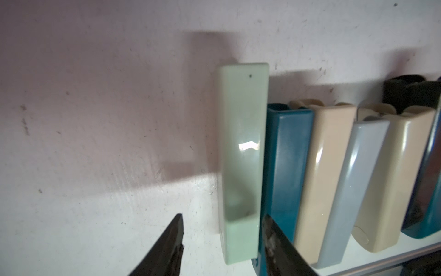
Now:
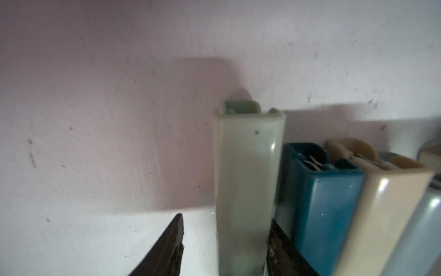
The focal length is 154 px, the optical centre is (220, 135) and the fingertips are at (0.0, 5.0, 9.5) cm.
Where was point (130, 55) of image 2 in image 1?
[126, 25]
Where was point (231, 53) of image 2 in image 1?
[213, 27]
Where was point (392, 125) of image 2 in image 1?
[337, 88]
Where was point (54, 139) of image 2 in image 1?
[50, 104]
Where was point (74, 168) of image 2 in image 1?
[70, 134]
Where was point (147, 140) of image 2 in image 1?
[142, 104]
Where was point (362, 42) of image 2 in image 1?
[311, 21]
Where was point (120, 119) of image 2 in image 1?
[116, 83]
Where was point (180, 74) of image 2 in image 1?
[171, 43]
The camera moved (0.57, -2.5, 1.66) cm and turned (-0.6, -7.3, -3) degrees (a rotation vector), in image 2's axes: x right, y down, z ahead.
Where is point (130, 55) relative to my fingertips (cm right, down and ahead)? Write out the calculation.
Same point in image 1: (126, 25)
Lens distortion: small
Corrected for the turn = (126, 25) rotated by (0.6, 7.3, 3) degrees = (156, 26)
Disparity in y = 26 - 55 = -29 px
Pixels from centre = 26 - 135 = -109 px
Depth = (focal length * move down - pixels from centre * move ahead) / disparity = (154 * (-2.5) - (-109) * 1.66) / (-29) = (-385 - (-180.94)) / (-29) = -204.06 / (-29) = 7.0 cm
Right of the camera ~ -4.1 cm
Down from the camera ~ -3.4 cm
Offset = (right, down, depth) - fingertips = (-4.1, -3.4, 7.0) - (0.0, 5.0, 9.5) = (-4.1, -8.4, -2.5) cm
Would the fingertips close on that exact spot? no
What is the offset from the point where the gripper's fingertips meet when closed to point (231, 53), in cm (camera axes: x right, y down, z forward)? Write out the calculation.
Same point in image 1: (213, 27)
Lens distortion: small, but non-square pixels can throw off triangulation
Depth by eye ~ 7.7 cm
Right of the camera ~ 0.5 cm
Down from the camera ~ -3.9 cm
Offset = (right, down, depth) - fingertips = (0.5, -3.9, 7.7) - (0.0, 5.0, 9.5) = (0.5, -8.9, -1.8) cm
Would the fingertips close on that exact spot? no
